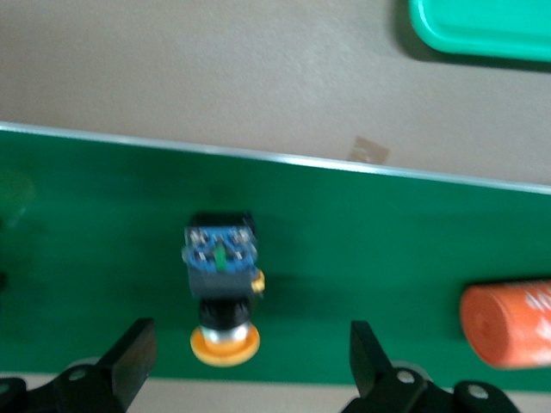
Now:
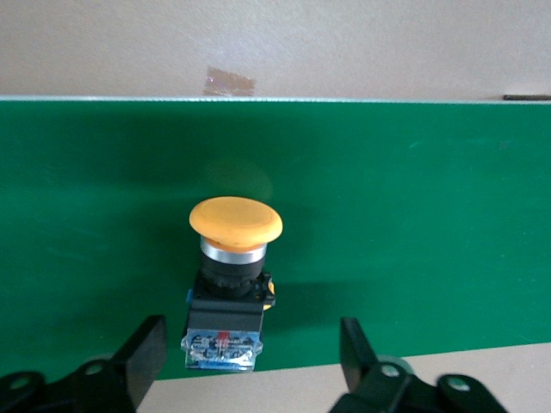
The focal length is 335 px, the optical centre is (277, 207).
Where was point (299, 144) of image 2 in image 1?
[450, 211]
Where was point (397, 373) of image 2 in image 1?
on the gripper
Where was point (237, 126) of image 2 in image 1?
[410, 194]
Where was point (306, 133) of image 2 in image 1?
[456, 204]
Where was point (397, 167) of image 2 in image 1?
[517, 236]
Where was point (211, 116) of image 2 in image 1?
[394, 184]
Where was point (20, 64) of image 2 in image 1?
[220, 119]
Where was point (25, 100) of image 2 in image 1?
[272, 159]
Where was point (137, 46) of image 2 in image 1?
[309, 115]
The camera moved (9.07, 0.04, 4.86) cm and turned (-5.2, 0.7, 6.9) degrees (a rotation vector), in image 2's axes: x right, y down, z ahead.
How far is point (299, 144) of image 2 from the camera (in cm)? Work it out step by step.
Match in image 1: (450, 211)
Lens distortion: small
Without the rotation = (450, 211) rotated by (5.2, -0.7, -6.9) degrees = (443, 160)
Disparity in x = 443 - 299 = 144 px
Pixels from centre = 443 - 277 = 166 px
Depth = (focal length * move right - pixels from centre * move ahead) / disparity = (335 * 9.07 - 166 * 4.86) / 144 = (3038.45 - 806.76) / 144 = 2231.69 / 144 = 15.5 cm
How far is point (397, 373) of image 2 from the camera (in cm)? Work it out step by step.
Match in image 1: it moves with the camera, so can't triangulate
Estimated depth ≈ 10.4 cm
